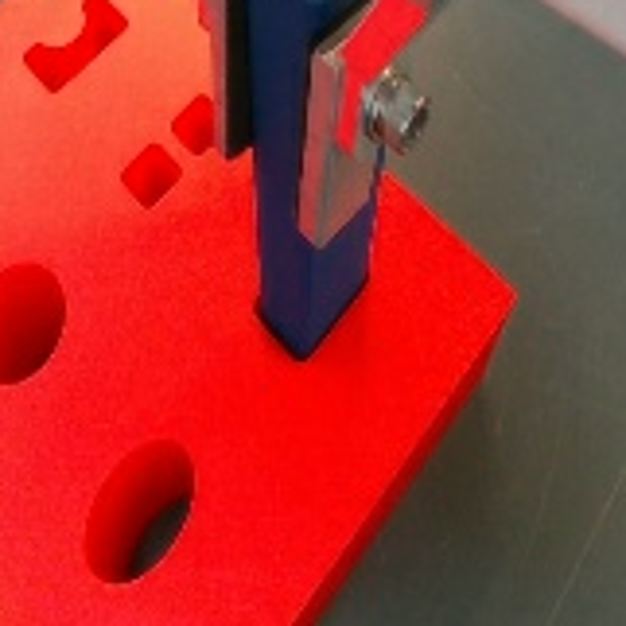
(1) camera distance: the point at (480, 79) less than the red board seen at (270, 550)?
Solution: No.
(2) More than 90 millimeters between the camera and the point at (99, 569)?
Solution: Yes.
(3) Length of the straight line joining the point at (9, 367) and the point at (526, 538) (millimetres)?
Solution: Approximately 195 millimeters.
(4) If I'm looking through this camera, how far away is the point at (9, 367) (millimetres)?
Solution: Approximately 221 millimeters.
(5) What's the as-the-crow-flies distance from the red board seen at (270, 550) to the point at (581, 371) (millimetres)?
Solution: Approximately 141 millimeters.
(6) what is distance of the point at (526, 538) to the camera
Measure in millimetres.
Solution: Approximately 224 millimeters.
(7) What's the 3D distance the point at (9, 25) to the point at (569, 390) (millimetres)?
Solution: Approximately 258 millimeters.
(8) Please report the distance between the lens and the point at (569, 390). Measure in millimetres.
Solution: Approximately 244 millimeters.
